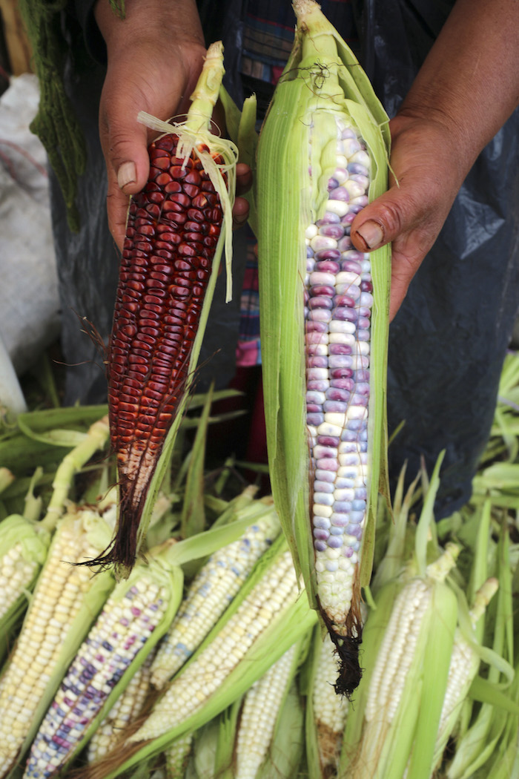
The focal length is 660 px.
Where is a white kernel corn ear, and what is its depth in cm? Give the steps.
Pixel: (210, 596)
Opposite edges: (152, 682), (273, 511)
Size in pixels = √((273 − 152)² + (682 − 511)²) = 209 px
Physical size ≈ 15.6 cm
Depth = focal length × physical size ÷ size in pixels = 660 × 15.6 ÷ 209 = 49.3 cm
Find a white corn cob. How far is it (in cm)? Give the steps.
Pixel: (223, 651)
Opposite edges: (144, 740), (293, 569)
Size in pixels = √((293 − 144)² + (740 − 569)²) = 227 px
Physical size ≈ 15.9 cm
Depth = focal length × physical size ÷ size in pixels = 660 × 15.9 ÷ 227 = 46.2 cm
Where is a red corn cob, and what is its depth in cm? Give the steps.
Pixel: (159, 306)
Opposite edges: (116, 562), (218, 44)
Size in pixels = √((218 − 116)² + (562 − 44)²) = 528 px
Physical size ≈ 28.9 cm
Depth = focal length × physical size ÷ size in pixels = 660 × 28.9 ÷ 528 = 36.1 cm
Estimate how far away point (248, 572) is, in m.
0.501
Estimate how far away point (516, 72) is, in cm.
41.9
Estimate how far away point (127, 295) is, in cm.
36.0
